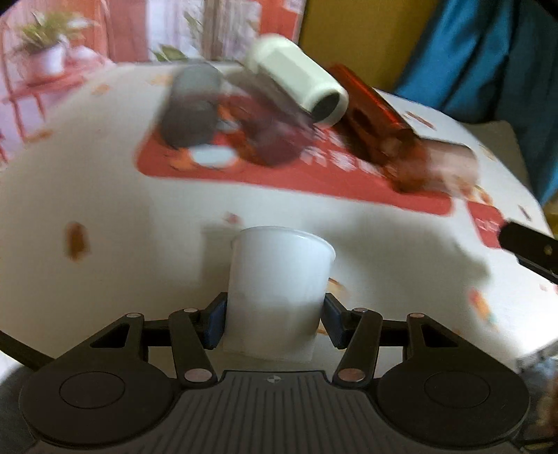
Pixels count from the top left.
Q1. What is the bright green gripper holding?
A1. The gripper is black, not green; it's around a pale cylindrical object.

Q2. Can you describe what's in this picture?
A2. A black two-fingered gripper is around a pale, rounded-top cylindrical object above a white and red surface, with several blurry bottles or similar items lying in the background.

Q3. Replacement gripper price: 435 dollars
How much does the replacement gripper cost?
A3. The replacement gripper costs 435 dollars.

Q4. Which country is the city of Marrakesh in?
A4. Morocco

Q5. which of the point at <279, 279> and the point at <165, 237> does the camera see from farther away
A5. point at <165, 237>

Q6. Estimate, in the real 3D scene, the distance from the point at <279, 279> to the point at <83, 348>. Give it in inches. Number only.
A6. 3

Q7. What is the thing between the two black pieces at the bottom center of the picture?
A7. It is a smooth, pale pinkish-white cylindrical object with a rounded top edge.

